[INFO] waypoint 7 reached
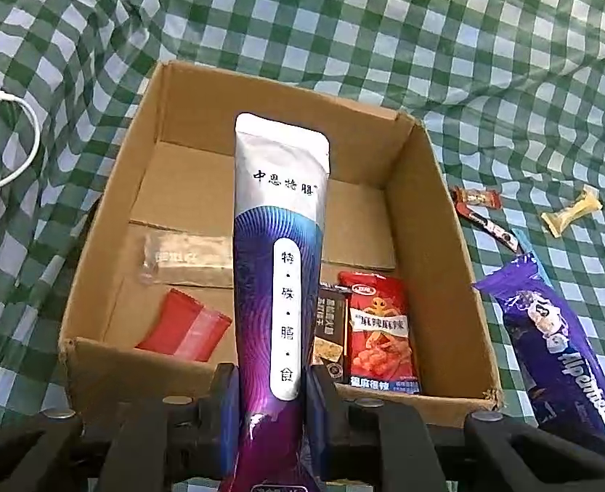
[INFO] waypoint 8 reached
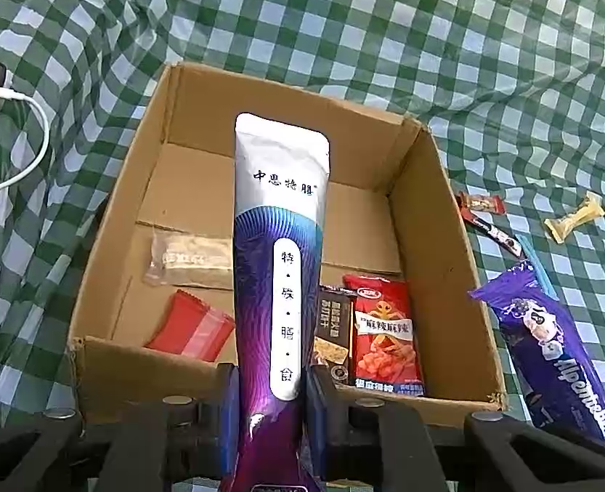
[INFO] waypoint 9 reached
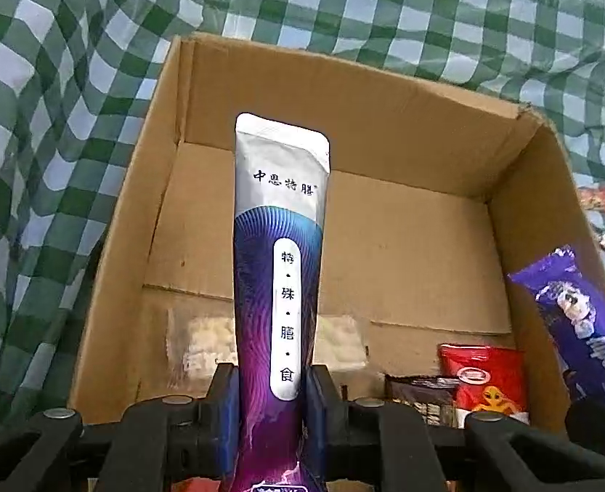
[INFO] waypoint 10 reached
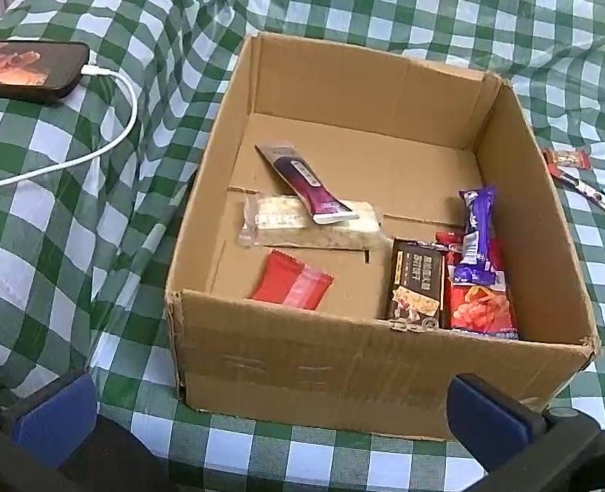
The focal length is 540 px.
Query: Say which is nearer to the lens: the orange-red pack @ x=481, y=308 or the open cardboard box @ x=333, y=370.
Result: The open cardboard box
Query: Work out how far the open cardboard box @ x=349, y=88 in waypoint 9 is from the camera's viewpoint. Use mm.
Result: ~356 millimeters
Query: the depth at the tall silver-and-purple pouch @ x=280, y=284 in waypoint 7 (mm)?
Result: ~160 millimeters
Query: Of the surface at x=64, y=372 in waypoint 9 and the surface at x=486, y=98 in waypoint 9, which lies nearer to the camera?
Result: The surface at x=64, y=372 in waypoint 9
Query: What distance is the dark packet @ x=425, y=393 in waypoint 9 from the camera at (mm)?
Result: ~308 millimeters
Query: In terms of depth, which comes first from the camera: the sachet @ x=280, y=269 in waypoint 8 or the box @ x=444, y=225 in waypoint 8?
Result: The sachet
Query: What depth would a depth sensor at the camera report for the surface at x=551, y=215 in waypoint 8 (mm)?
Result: ~712 millimeters
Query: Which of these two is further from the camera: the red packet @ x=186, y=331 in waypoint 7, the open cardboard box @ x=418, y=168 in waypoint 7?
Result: The open cardboard box
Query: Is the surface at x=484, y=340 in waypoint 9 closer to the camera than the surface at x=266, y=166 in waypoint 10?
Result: Yes
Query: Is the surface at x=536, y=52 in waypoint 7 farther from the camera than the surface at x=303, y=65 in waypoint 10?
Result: Yes
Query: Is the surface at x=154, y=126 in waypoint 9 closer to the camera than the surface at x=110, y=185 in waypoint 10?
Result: Yes
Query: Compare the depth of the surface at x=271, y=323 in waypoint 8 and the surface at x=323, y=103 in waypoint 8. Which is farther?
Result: The surface at x=323, y=103 in waypoint 8
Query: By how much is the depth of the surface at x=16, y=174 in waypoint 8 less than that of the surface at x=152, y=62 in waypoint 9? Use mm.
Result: 108 millimeters
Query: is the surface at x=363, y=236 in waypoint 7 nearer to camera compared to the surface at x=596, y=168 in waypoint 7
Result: Yes
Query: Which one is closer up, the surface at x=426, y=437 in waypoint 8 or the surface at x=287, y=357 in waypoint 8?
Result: The surface at x=426, y=437 in waypoint 8
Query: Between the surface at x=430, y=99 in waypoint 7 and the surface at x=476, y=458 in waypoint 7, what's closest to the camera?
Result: The surface at x=476, y=458 in waypoint 7
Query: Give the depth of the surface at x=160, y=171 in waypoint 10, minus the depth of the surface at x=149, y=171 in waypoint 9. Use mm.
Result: 236 millimeters
